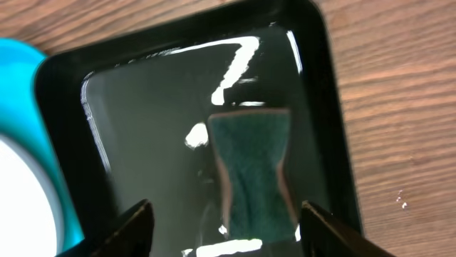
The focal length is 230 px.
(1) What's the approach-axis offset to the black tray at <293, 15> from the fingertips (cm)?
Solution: 9 cm
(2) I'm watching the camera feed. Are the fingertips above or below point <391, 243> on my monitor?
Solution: above
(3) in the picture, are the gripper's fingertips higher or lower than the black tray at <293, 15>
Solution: lower
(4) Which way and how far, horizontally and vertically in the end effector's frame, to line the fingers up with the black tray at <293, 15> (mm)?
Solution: 43 mm to the right, 75 mm up
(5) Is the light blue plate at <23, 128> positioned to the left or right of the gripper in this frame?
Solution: left
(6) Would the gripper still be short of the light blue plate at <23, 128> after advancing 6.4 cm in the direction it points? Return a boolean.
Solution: true
